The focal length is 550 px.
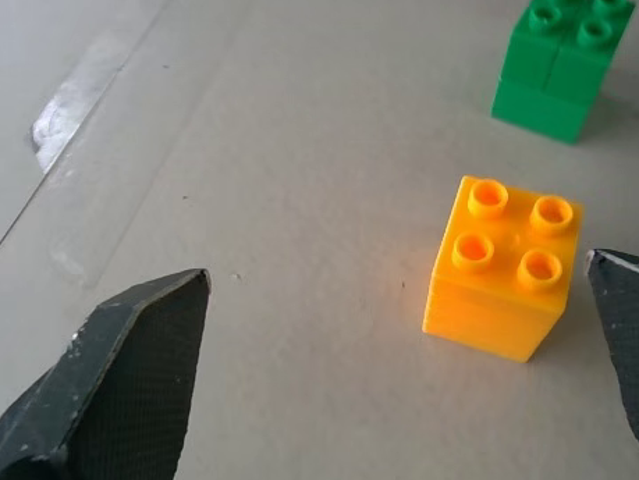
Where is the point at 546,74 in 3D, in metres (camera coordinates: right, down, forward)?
(0.071, -0.052, 0.168)

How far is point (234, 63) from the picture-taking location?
0.721ft

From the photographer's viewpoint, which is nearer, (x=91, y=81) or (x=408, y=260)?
(x=408, y=260)

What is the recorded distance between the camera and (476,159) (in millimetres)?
182

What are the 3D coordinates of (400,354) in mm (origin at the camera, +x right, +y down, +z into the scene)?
(23, 32, 153)

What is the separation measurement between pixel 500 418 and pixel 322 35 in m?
0.158

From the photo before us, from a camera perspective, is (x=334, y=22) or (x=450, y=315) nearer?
(x=450, y=315)

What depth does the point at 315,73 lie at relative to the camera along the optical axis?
0.692 ft

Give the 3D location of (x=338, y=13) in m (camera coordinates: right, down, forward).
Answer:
(0.008, -0.093, 0.225)

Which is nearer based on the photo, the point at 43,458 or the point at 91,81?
the point at 43,458

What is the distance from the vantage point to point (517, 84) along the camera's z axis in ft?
0.574

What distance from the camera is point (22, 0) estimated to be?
257 millimetres

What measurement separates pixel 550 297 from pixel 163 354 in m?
0.085

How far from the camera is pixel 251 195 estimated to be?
0.616 feet

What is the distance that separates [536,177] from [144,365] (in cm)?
14.4

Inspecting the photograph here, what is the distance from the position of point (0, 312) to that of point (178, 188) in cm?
6.9

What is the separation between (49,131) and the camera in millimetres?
215

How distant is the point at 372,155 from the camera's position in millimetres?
188

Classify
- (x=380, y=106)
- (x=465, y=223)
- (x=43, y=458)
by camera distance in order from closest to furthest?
(x=43, y=458)
(x=465, y=223)
(x=380, y=106)

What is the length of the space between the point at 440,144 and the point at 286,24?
0.286ft

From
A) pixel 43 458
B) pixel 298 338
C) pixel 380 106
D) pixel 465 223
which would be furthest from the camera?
pixel 380 106

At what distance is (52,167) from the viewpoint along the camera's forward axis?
20.6cm

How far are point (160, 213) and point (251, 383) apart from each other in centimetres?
6.9
